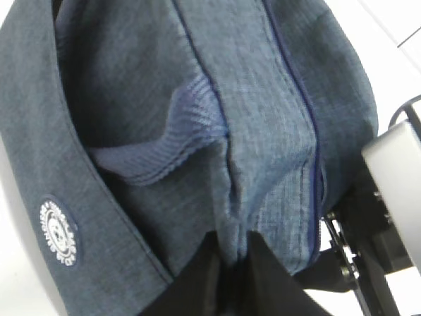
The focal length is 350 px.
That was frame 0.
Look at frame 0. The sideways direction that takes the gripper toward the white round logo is left.
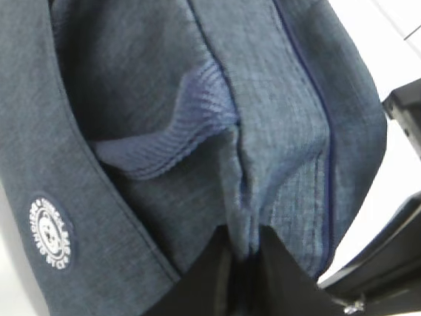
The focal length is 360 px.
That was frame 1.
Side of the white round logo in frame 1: left.
